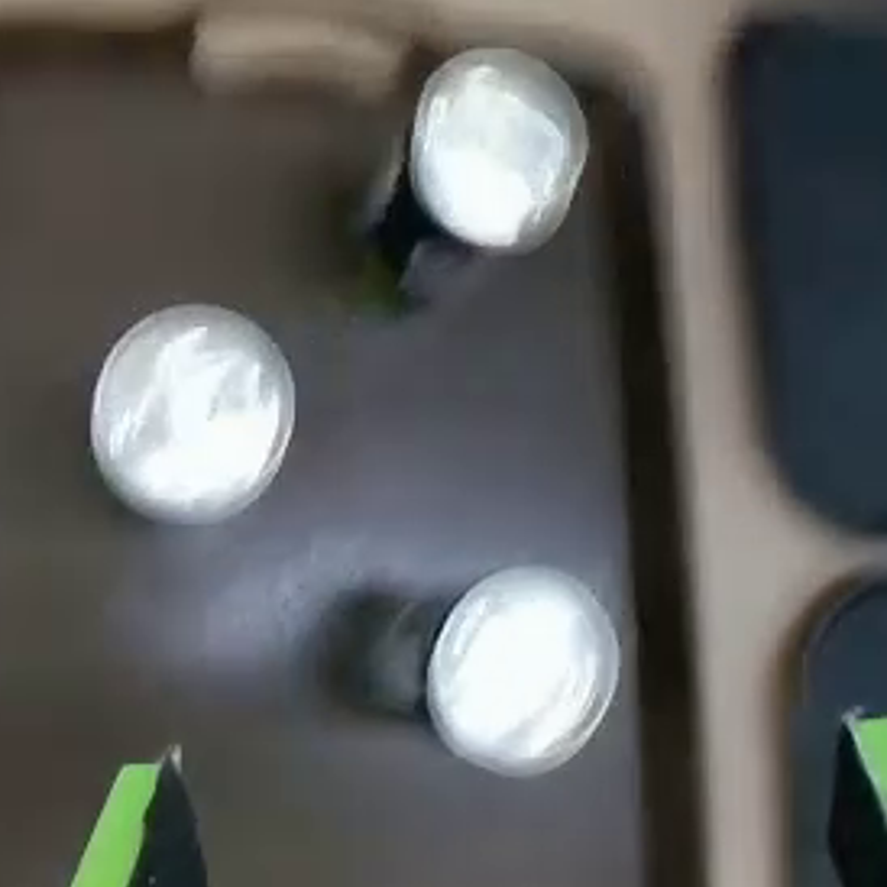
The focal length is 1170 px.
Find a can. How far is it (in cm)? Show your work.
Pixel: (195, 386)
Opposite edges: (192, 305), (192, 522)
Apparent span = 522 - 305 = 217 px
Physical span ≈ 5.7 cm
Depth = focal length × physical span / apparent span = 1170 × 5.7 / 217 = 30.7 cm
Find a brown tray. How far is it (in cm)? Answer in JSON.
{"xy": [118, 169], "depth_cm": 42.2}
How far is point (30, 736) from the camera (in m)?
0.38
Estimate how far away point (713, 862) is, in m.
0.44
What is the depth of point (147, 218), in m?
0.42
